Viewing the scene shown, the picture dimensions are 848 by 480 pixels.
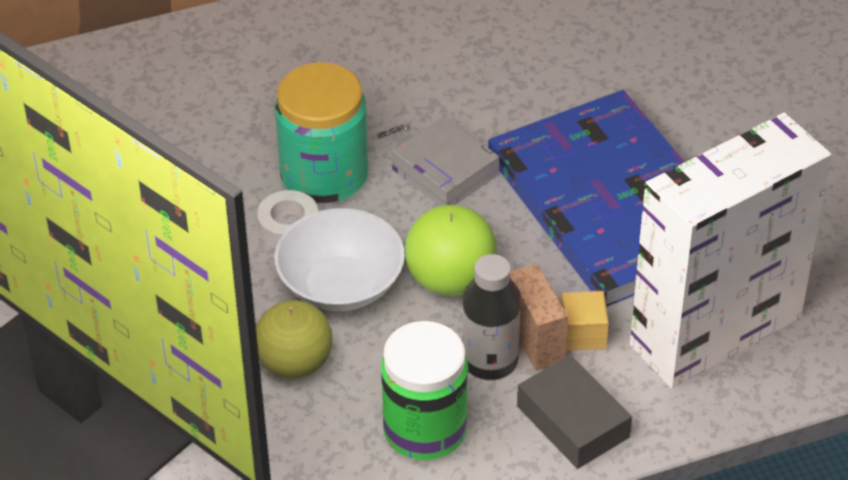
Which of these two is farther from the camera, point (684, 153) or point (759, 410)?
point (684, 153)

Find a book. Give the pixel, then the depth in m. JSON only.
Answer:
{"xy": [589, 184], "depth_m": 2.010}

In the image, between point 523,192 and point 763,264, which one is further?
point 523,192

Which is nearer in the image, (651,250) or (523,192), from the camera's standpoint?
(651,250)

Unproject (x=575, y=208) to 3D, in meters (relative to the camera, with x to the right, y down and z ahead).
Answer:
(0.142, -0.029, 1.989)

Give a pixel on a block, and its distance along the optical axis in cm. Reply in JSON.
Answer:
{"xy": [585, 320], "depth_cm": 187.5}

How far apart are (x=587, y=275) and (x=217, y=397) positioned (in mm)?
474

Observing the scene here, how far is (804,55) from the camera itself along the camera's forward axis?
7.102 ft

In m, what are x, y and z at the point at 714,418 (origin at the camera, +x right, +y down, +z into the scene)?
(0.252, 0.155, 1.848)

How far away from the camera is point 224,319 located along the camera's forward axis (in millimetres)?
1505

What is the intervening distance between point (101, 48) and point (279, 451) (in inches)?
21.90

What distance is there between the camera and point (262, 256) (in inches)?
78.01

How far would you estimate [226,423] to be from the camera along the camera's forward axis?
1.60 m

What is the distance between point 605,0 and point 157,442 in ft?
2.36

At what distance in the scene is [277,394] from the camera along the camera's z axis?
1.87 m

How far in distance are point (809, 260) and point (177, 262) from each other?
62.8 centimetres

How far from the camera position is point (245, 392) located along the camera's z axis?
1.55 metres

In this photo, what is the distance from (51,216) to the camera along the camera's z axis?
1605 millimetres

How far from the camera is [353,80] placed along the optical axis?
1.98 metres
